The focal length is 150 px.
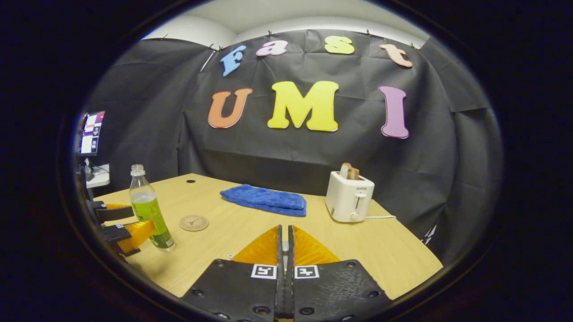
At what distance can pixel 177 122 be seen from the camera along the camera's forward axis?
2.491 feet

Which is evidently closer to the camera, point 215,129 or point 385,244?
point 385,244

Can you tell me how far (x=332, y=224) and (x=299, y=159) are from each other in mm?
375

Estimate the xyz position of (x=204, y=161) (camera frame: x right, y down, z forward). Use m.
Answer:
(-0.555, -0.024, 0.832)

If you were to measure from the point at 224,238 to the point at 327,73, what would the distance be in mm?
911

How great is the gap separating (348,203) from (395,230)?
23.0 cm

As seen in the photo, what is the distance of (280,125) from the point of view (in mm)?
697

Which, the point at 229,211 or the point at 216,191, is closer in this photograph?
the point at 229,211

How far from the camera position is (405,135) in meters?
0.48

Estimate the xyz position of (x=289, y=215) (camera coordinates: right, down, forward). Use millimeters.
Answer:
(8, 209, 481)

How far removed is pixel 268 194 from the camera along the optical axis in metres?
0.61

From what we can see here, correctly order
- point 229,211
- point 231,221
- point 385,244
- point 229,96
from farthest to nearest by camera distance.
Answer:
point 229,96 → point 229,211 → point 231,221 → point 385,244

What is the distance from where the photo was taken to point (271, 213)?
494mm

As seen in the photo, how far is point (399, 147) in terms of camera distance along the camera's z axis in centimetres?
51.7

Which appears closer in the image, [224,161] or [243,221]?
[243,221]

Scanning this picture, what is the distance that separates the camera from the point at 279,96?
680 mm

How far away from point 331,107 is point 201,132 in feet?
2.65

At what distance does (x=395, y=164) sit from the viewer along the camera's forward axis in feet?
1.78

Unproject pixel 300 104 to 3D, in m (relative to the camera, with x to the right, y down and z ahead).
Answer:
(0.062, -0.344, 0.654)

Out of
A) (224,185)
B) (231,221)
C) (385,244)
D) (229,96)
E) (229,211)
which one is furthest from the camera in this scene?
(229,96)

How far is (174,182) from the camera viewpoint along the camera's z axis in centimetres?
60.4

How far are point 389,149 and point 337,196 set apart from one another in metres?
0.38

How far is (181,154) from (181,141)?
10.9cm
